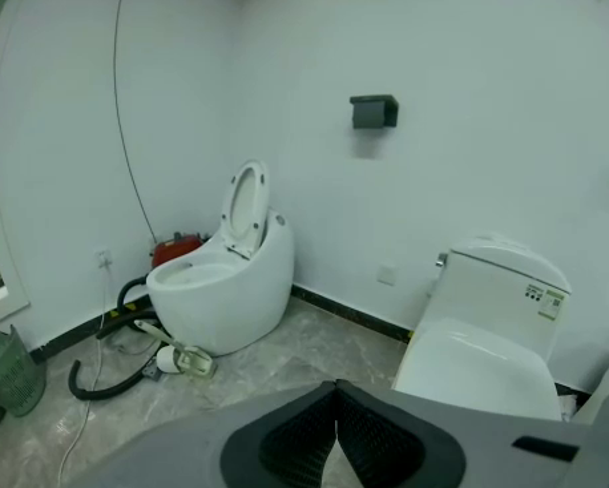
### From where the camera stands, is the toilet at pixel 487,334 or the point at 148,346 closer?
the toilet at pixel 487,334

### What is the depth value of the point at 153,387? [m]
0.61 m

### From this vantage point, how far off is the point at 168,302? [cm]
63 cm

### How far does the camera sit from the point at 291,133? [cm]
107 cm

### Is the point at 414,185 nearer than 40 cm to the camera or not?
no

